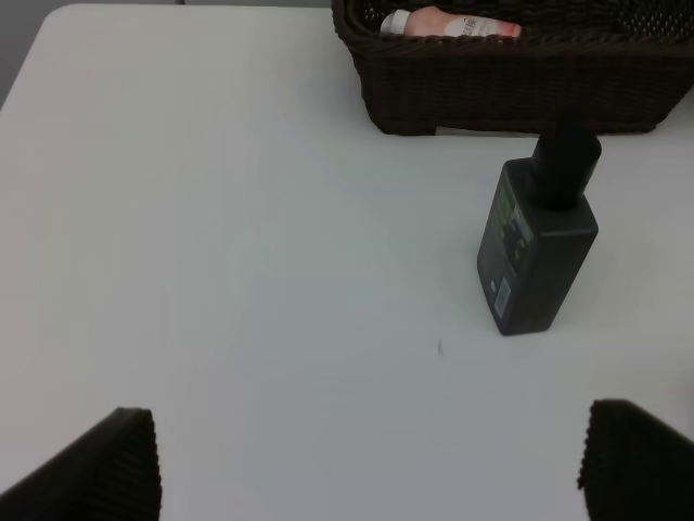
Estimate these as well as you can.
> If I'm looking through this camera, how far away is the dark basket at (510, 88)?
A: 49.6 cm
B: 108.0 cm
A: 49.6 cm
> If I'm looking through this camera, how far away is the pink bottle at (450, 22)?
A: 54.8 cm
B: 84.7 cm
A: 54.8 cm
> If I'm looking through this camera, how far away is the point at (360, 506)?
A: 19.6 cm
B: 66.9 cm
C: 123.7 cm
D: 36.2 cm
D: 36.2 cm
